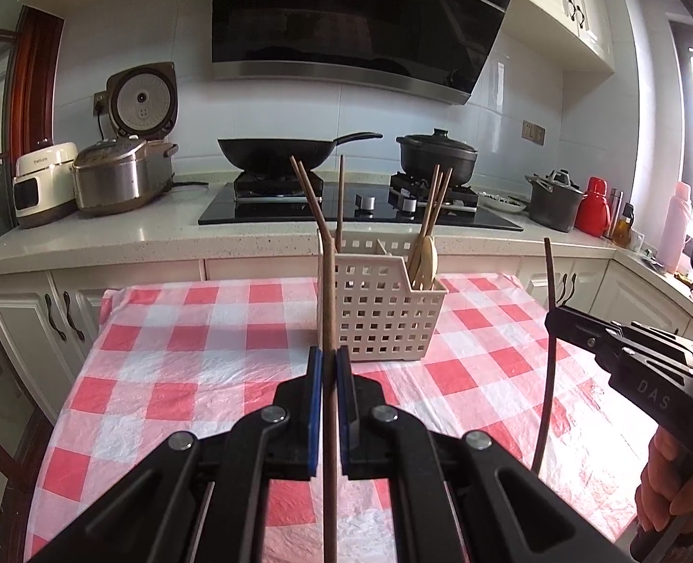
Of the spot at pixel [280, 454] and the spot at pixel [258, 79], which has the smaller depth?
spot at pixel [280, 454]

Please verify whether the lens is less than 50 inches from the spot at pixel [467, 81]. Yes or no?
yes

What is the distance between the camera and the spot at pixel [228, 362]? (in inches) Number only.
13.5

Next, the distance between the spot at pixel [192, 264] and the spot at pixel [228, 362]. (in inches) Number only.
9.4

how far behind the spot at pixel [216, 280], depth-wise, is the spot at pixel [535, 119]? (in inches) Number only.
23.7

